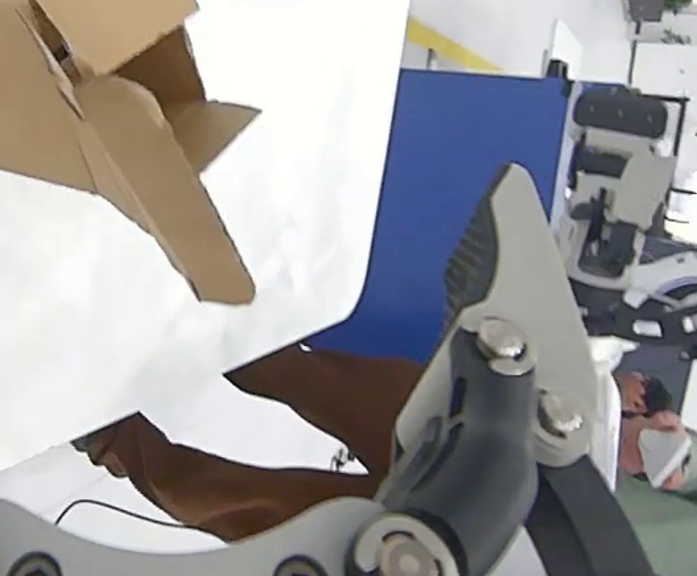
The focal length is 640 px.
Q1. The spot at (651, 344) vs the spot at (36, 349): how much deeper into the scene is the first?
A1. 16.7 cm

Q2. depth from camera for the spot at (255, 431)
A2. 224.0 cm

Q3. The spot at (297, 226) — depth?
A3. 59.4 cm

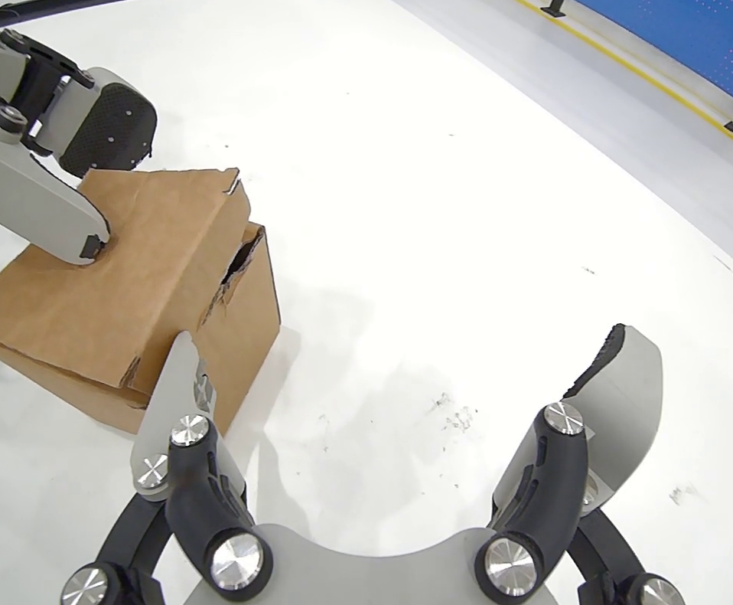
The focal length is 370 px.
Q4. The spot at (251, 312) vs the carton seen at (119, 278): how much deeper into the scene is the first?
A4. 5.1 cm

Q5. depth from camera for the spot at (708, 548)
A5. 17.7 cm

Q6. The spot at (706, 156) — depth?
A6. 160.4 cm

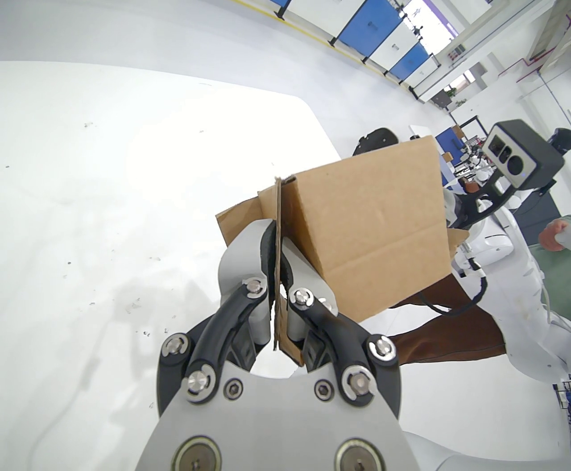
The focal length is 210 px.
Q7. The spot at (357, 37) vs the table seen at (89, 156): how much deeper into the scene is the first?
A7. 332.4 cm

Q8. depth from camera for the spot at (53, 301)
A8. 20.6 cm

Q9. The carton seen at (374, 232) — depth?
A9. 10.5 cm

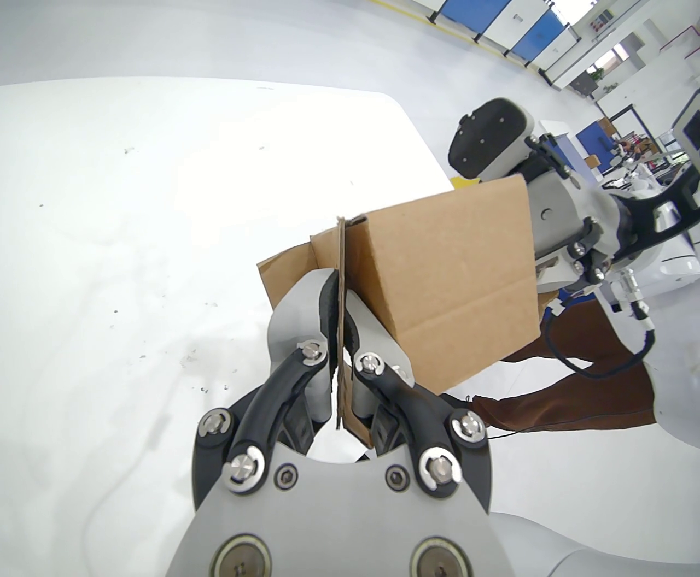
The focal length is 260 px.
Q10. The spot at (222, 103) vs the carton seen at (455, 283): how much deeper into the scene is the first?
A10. 29.0 cm

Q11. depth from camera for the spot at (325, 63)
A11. 175.7 cm

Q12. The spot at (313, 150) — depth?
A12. 45.1 cm

